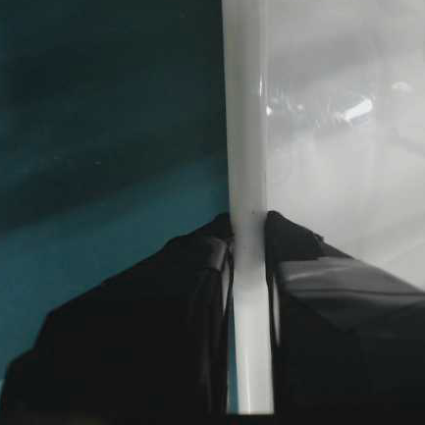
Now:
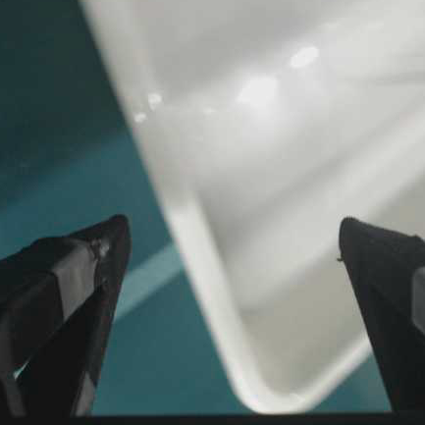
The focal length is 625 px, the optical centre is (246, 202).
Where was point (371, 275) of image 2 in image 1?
on the gripper
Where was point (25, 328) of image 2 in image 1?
on the gripper
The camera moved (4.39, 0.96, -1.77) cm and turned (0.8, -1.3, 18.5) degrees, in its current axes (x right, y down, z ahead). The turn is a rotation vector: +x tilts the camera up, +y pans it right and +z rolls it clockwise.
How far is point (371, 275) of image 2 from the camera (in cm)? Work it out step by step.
Same point in image 1: it moves with the camera, so can't triangulate
Estimated depth: about 13.9 cm
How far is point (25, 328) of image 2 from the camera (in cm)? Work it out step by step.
Same point in image 1: it moves with the camera, so can't triangulate
Estimated depth: about 9.3 cm
